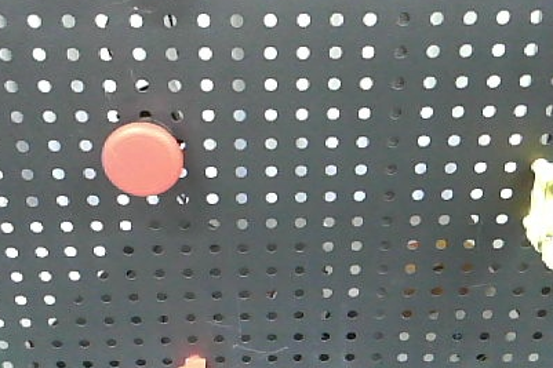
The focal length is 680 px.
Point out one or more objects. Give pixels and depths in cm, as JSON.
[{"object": "black perforated pegboard", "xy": [341, 201], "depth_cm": 36.7}, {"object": "small red push button", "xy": [141, 159], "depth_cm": 32.6}]
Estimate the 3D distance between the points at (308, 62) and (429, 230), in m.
0.12
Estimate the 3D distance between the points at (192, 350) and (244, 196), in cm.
10.9
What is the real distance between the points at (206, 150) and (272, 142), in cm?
3.4
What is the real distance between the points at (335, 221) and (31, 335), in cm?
19.3
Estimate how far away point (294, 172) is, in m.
0.36
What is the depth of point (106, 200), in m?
0.36
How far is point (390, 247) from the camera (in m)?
0.38
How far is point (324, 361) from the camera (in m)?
0.41
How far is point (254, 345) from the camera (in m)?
0.41
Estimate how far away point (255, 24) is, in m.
0.32
